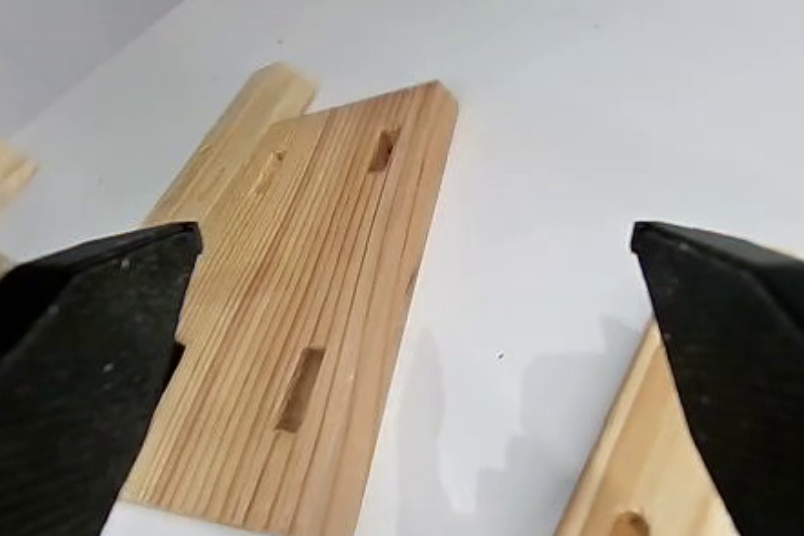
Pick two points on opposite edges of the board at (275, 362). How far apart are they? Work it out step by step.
Real size ≈ 23.4 cm
Edges: (235, 525), (338, 107)
Size in pixels = √((338 - 235)² + (525 - 107)²) = 431 px
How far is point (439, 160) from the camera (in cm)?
29.3
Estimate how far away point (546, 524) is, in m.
0.167
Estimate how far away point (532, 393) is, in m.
0.195
